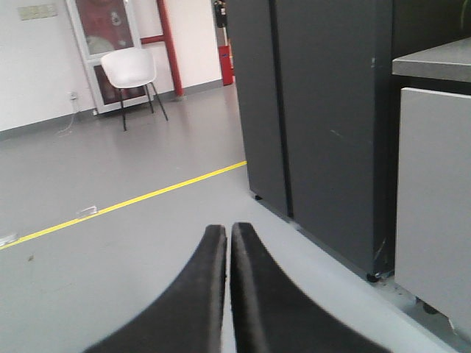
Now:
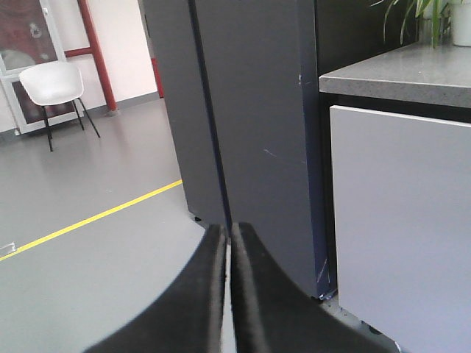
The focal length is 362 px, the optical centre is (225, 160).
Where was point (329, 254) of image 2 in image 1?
[388, 235]
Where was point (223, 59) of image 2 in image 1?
[297, 44]
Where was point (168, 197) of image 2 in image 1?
[231, 176]
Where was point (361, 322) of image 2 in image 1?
[416, 301]
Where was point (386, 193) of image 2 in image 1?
[453, 173]
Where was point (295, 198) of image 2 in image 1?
[358, 178]
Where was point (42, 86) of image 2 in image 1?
[120, 70]
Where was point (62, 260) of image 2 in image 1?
[137, 223]
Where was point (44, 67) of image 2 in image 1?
[122, 52]
